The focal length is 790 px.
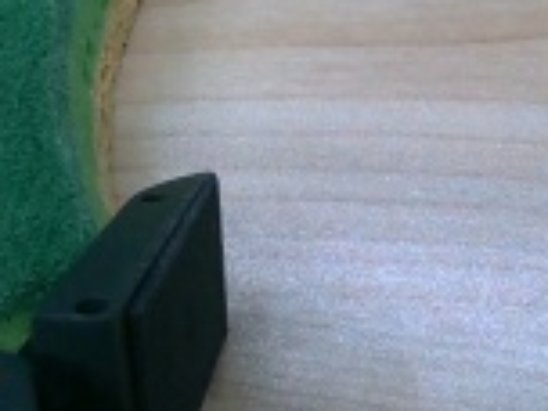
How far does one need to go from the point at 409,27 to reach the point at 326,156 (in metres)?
0.029

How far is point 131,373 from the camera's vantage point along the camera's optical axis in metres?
0.069

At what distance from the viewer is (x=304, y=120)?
12.9 centimetres

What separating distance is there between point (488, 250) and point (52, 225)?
6.2 cm

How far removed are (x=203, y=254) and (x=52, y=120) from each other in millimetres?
29

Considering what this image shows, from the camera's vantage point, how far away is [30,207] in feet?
0.316

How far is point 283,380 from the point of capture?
0.111 meters

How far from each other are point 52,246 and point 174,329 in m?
0.023

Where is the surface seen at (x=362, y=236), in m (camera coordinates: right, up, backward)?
(0.014, -0.005, -0.119)

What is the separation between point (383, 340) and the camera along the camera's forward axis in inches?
4.39

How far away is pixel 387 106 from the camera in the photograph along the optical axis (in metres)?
0.129

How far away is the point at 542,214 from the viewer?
0.385 ft

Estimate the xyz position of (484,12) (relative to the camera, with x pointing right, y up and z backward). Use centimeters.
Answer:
(3.7, 3.4, -13.4)

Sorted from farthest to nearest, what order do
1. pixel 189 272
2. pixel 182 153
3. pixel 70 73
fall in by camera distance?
pixel 182 153, pixel 70 73, pixel 189 272

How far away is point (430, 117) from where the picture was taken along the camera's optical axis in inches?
5.00

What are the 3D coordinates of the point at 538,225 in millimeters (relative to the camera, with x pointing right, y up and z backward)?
(41, -3, -117)

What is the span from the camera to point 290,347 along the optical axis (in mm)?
113

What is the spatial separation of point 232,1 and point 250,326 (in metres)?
0.060

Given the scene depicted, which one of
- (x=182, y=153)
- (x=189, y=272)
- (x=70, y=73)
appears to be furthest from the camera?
(x=182, y=153)

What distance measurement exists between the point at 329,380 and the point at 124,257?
4.5cm

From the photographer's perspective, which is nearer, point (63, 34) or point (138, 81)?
point (63, 34)

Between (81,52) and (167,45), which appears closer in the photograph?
(81,52)

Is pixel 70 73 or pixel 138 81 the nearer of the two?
pixel 70 73
